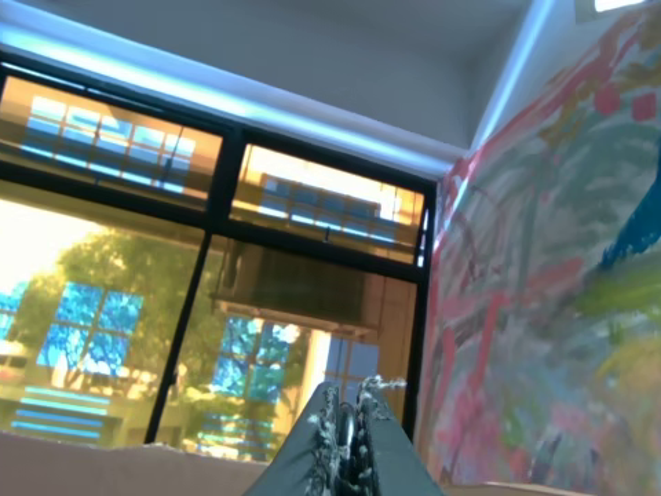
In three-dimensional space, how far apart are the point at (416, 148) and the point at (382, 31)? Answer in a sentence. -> I get 0.61 m.
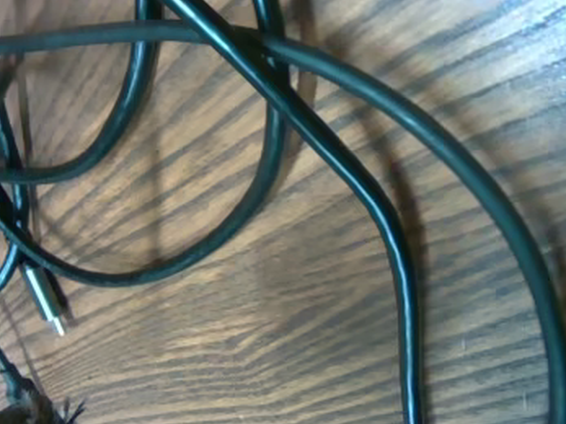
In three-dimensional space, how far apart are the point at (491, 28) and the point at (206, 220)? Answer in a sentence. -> I get 0.09 m.
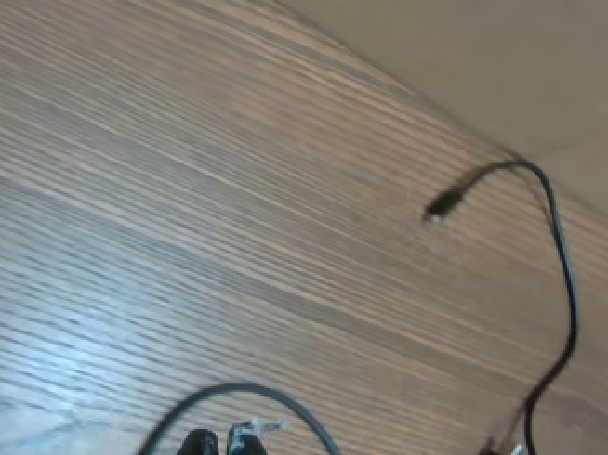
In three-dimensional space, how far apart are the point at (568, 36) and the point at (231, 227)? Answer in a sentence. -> I get 0.21 m.
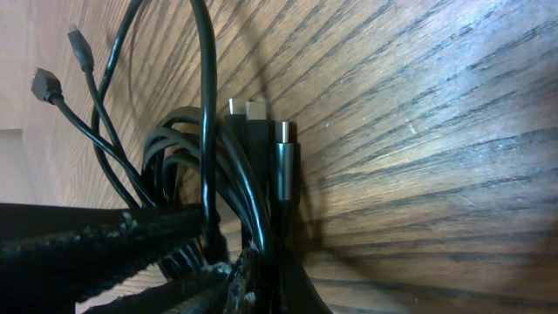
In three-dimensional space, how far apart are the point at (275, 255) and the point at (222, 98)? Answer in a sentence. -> I get 0.08 m.
